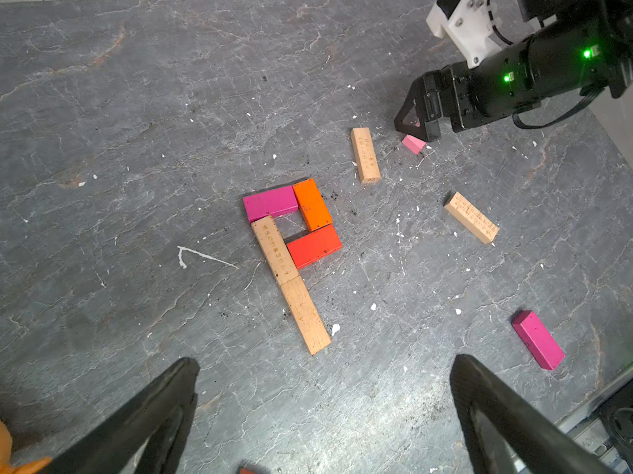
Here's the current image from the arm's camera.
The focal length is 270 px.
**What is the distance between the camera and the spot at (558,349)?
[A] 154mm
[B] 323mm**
[B]

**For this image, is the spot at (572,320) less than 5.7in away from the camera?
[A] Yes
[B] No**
[B]

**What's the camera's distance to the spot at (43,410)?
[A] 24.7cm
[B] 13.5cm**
[A]

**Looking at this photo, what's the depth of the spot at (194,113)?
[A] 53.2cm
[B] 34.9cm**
[B]

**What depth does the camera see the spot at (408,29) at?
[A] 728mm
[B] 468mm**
[B]

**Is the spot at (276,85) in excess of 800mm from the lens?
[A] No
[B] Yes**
[A]

